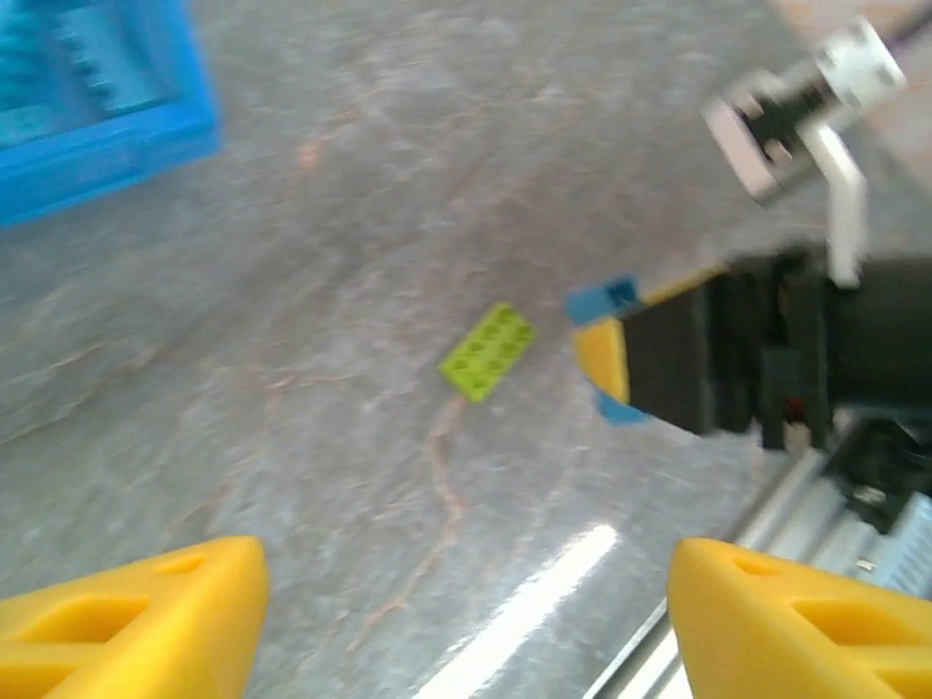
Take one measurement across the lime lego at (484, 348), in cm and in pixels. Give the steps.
True size ≈ 3.3 cm
Endpoints: (468, 334), (508, 370)
Size in pixels = √((508 − 468)² + (370 − 334)²) = 54 px
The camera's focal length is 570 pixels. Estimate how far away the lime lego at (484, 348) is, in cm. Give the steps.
Distance = focal length × true size / size in pixels = 570 × 3.3 / 54 = 34.8 cm
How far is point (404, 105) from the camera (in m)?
0.401
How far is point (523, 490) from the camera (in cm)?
34.4
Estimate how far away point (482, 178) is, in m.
0.405
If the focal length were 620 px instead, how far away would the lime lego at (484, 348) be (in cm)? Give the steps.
Distance = focal length × true size / size in pixels = 620 × 3.3 / 54 = 37.9 cm
